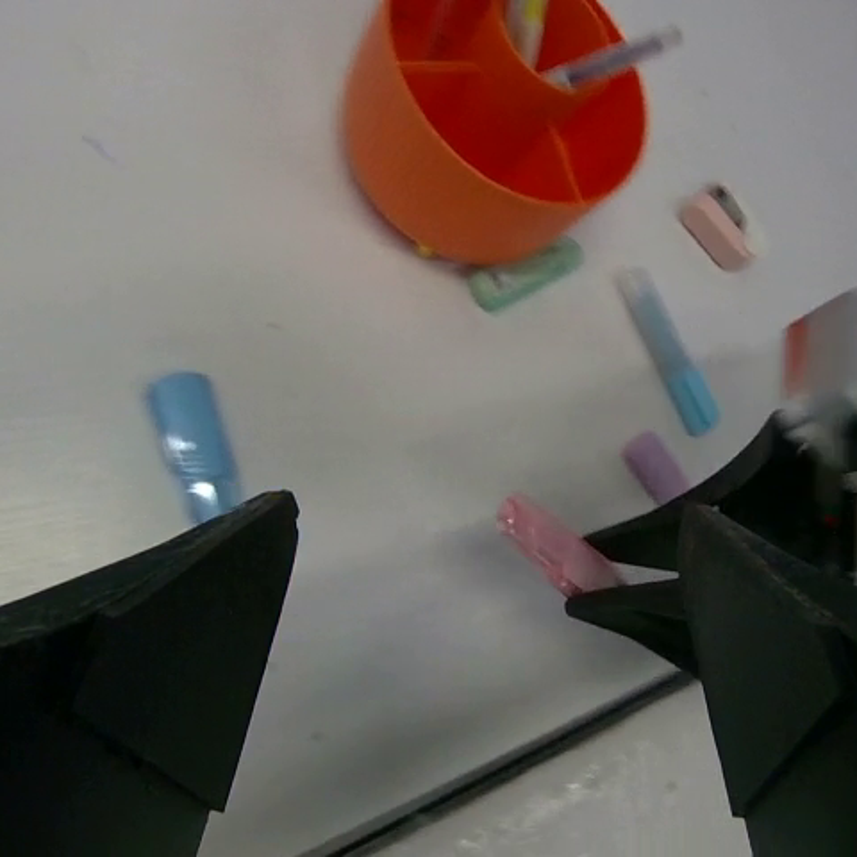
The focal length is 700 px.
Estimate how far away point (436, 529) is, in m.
0.366
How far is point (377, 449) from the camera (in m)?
0.359
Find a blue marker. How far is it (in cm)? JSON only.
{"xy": [190, 447], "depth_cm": 30.3}
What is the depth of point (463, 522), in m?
0.375
